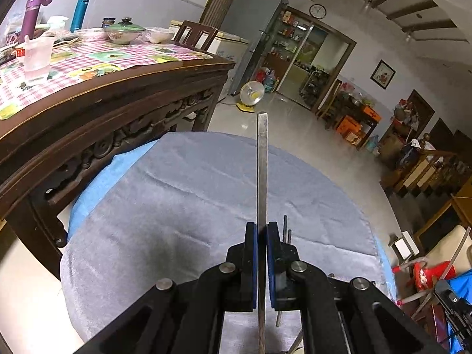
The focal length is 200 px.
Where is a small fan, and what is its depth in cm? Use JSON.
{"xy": [252, 96], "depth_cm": 250.2}
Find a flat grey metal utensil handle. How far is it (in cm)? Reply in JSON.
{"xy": [262, 164], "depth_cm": 11.4}
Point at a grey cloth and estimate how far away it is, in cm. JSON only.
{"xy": [180, 200], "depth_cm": 40.2}
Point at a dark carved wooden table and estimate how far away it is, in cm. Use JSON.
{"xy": [104, 122], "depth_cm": 29.6}
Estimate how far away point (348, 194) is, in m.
2.163
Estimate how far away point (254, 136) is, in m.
2.201
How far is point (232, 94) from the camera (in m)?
2.807
